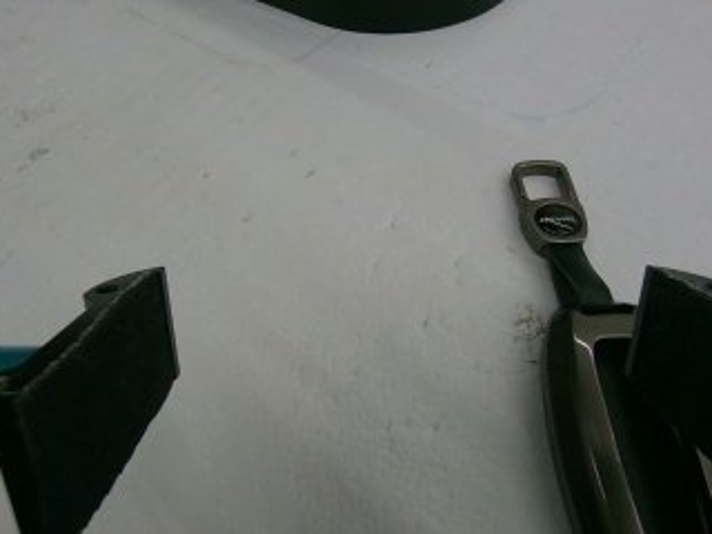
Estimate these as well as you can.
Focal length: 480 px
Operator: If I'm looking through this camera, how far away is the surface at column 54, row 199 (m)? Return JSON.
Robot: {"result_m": 0.198}
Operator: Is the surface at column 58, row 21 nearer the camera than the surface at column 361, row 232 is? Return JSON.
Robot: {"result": false}
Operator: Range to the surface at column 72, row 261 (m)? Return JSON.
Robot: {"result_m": 0.180}
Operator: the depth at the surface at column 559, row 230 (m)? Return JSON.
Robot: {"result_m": 0.166}
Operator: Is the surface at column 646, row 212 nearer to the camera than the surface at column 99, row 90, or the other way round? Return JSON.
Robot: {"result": "surface at column 646, row 212"}
